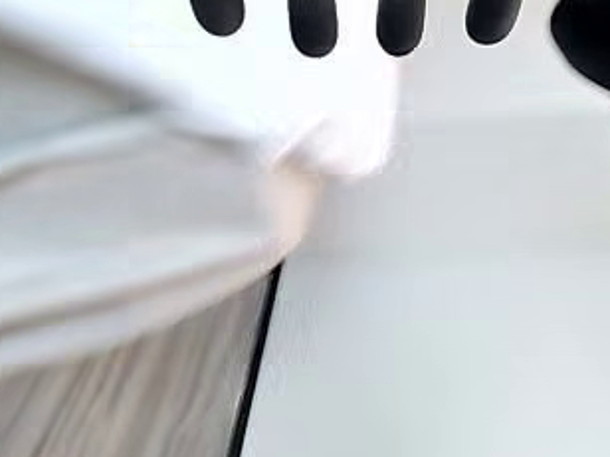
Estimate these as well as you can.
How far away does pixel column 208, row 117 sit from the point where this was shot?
45.9 centimetres
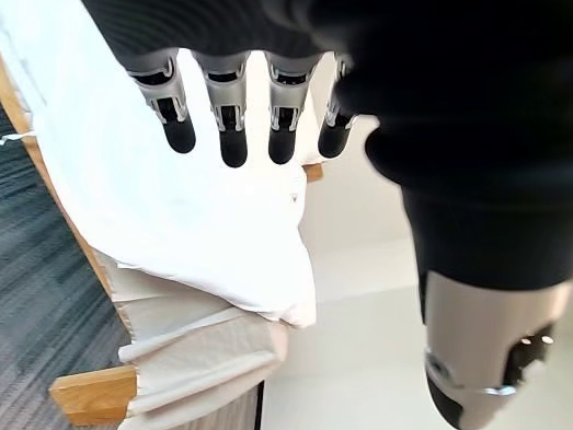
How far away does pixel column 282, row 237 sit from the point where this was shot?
65.7 centimetres
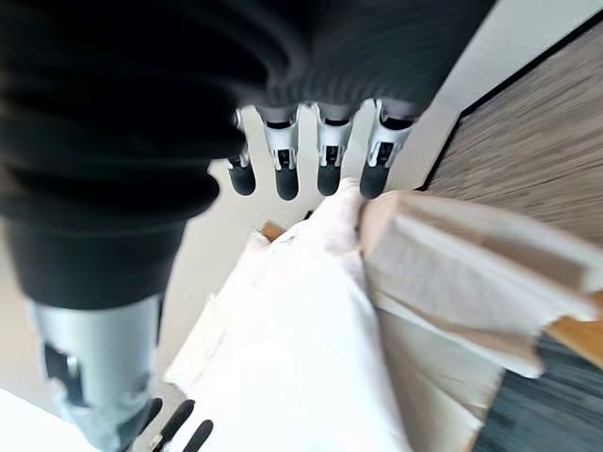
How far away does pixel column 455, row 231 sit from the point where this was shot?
52.5 centimetres
